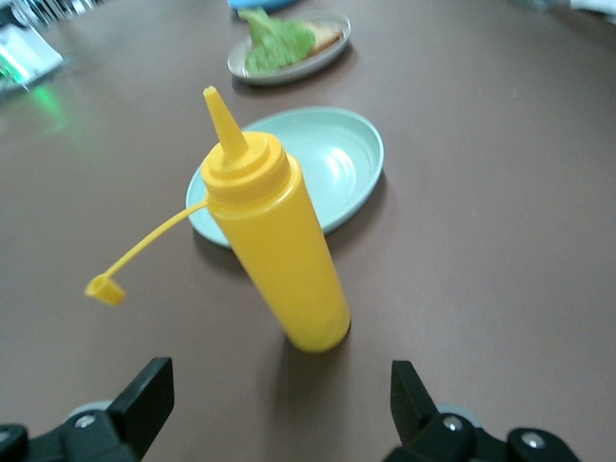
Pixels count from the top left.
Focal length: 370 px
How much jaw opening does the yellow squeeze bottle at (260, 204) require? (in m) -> I'd say 0.042 m.
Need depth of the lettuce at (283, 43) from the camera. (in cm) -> Roughly 53.6 cm from the viewpoint.
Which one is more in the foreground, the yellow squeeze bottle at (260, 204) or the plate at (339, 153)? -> The yellow squeeze bottle, by the look of it.
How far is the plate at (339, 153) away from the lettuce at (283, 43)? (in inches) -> Looks like 10.1 in.
